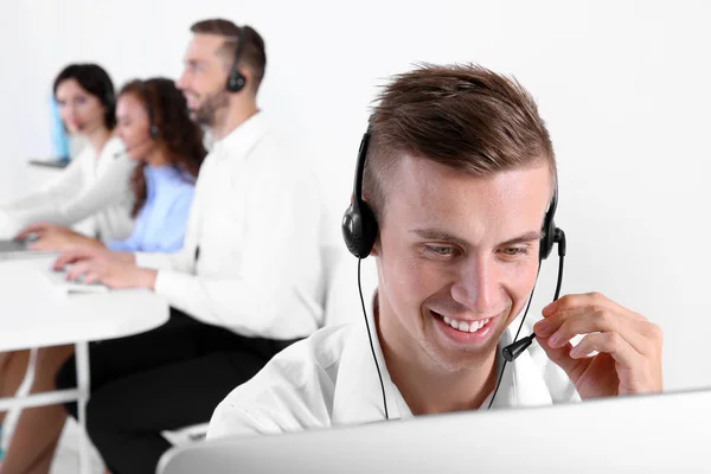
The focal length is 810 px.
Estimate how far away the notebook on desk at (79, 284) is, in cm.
152.5
